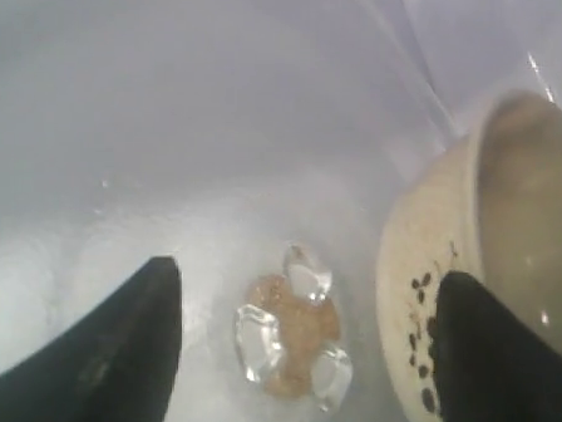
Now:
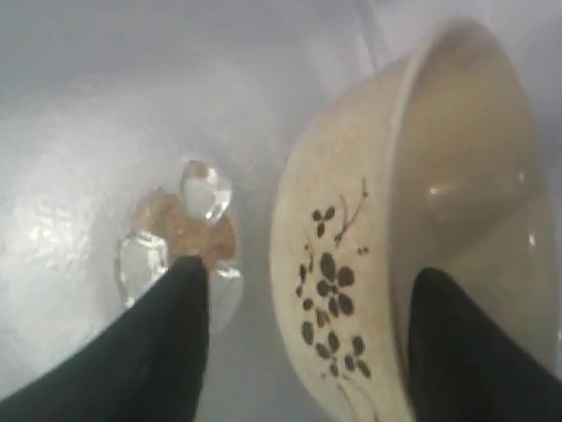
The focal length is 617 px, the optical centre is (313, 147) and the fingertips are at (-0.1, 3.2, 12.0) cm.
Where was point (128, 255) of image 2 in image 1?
[245, 330]
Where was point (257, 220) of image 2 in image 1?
[359, 303]
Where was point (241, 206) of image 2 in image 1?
[342, 289]
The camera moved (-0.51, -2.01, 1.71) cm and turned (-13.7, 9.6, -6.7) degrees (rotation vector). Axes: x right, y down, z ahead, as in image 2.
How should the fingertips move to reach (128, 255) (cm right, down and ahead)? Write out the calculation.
Same point in image 1: (245, 330)
Lens distortion: small
Without the rotation = (245, 330) rotated by (13.7, -9.6, 6.7) degrees = (129, 166)
Disparity in y = 166 - 255 = -89 px
Pixels from centre = 166 - 147 = 19 px
Depth = (focal length · move down - pixels from centre · move ahead) / disparity = (617 · (-2.01) - 19 · 1.71) / (-89) = (-1240.17 - 32.49) / (-89) = -1272.66 / (-89) = 14.3 cm
Right of the camera = (x - centre x) · depth / focal length = (128 - 313) · 14.3 / 617 = -4.3 cm
Down from the camera = (y - centre y) · depth / focal length = (255 - 147) · 14.3 / 617 = 2.5 cm
Offset = (right, down, depth) - fingertips = (-4.3, 2.5, 14.3) - (-0.1, 3.2, 12.0) = (-4.2, -0.7, 2.3) cm
Would the fingertips close on that exact spot? no
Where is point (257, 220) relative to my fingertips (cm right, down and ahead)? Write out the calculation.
Same point in image 1: (359, 303)
Lens distortion: small
Without the rotation = (359, 303) rotated by (13.7, -9.6, 6.7) degrees = (246, 151)
Disparity in y = 151 - 220 = -69 px
Pixels from centre = 151 - 147 = 4 px
Depth = (focal length · move down - pixels from centre · move ahead) / disparity = (617 · (-2.01) - 4 · 1.71) / (-69) = (-1240.17 - 6.84) / (-69) = -1247.01 / (-69) = 18.1 cm
Right of the camera = (x - centre x) · depth / focal length = (257 - 313) · 18.1 / 617 = -1.6 cm
Down from the camera = (y - centre y) · depth / focal length = (220 - 147) · 18.1 / 617 = 2.1 cm
Offset = (right, down, depth) - fingertips = (-1.6, 2.1, 18.1) - (-0.1, 3.2, 12.0) = (-1.5, -1.1, 6.1) cm
Would the fingertips close on that exact spot? no
